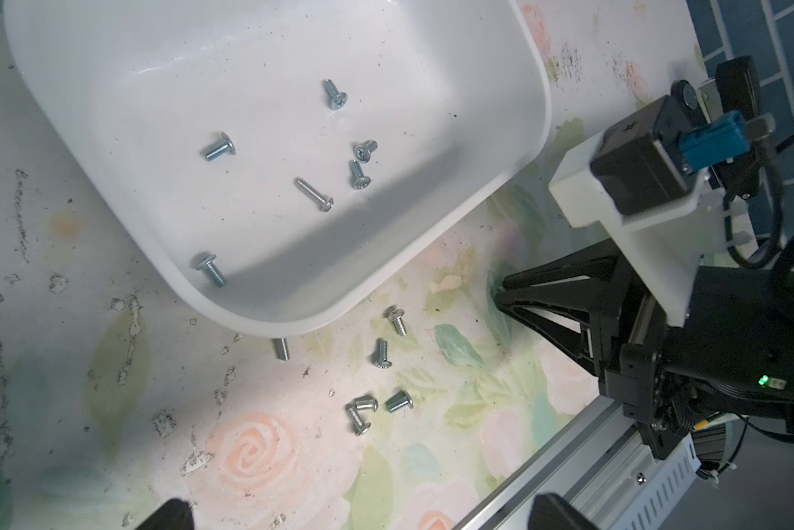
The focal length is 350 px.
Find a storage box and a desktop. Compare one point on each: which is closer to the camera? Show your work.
Storage box: at (53, 114), depth ≈ 11.6 cm
Desktop: at (31, 399), depth ≈ 15.7 cm
Comparison: 11.6 < 15.7
Closer to the camera: storage box
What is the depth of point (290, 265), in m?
0.208
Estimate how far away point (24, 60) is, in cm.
11.3
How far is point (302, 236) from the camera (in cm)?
21.2
